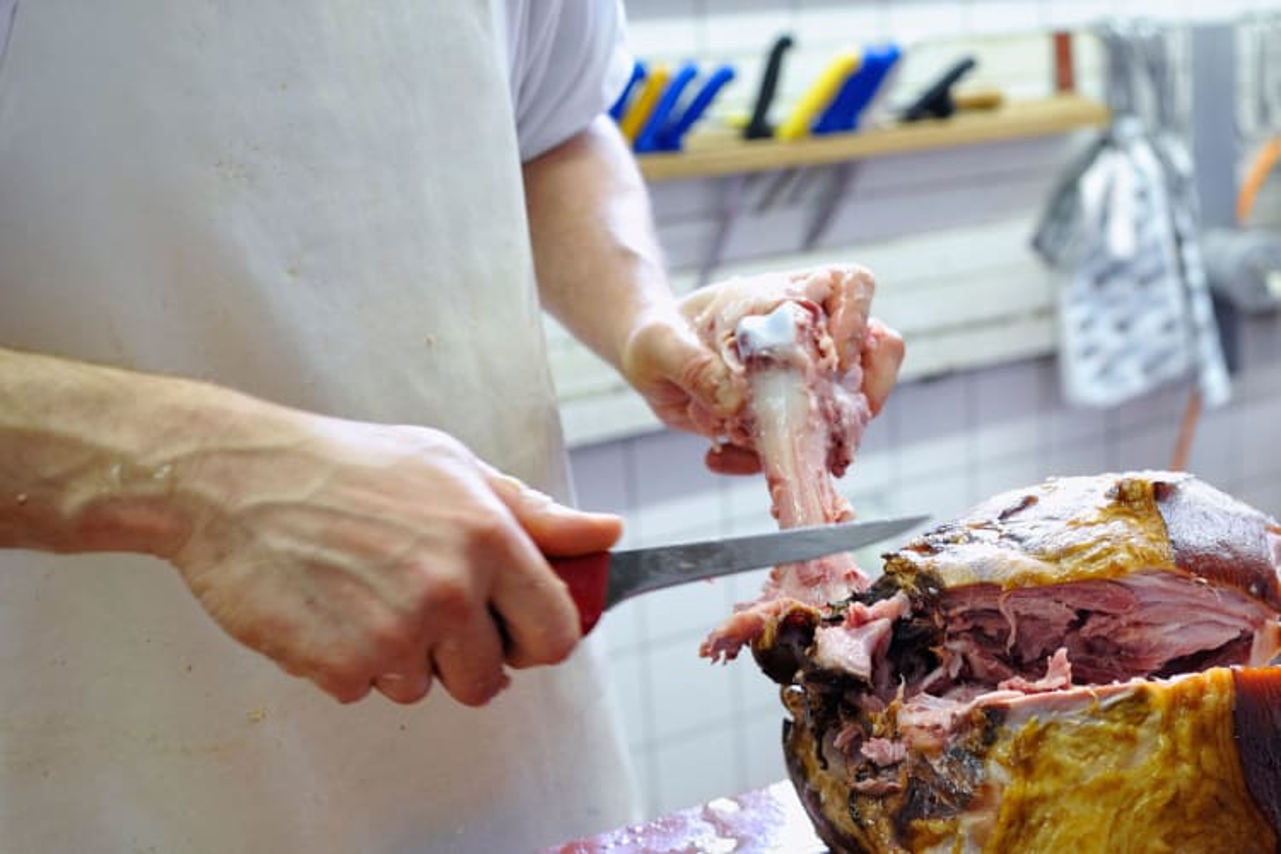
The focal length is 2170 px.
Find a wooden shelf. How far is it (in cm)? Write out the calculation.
Location: (877, 140)
Edge pixels: (641, 168), (1105, 110)
Apparent size = sqrt((1105 - 641)**2 + (168 - 110)**2) = 468 px
Physical size ~ 55.8 cm
Depth = focal length * physical size / apparent size = 2170 * 55.8 / 468 = 258.7 cm
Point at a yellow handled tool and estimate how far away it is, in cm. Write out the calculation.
Location: (818, 96)
Edge pixels: (783, 139), (856, 52)
Apparent size = sqrt((856 - 783)**2 + (139 - 52)**2) = 114 px
Physical size ~ 13.3 cm
Depth = focal length * physical size / apparent size = 2170 * 13.3 / 114 = 253.2 cm
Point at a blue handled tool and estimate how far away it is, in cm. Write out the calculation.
Location: (665, 108)
Edge pixels: (639, 151), (692, 62)
Apparent size = sqrt((692 - 639)**2 + (151 - 62)**2) = 104 px
Physical size ~ 11.6 cm
Depth = focal length * physical size / apparent size = 2170 * 11.6 / 104 = 242.0 cm
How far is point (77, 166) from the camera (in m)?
1.61
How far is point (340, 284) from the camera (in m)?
1.69
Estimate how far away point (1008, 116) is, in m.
2.72
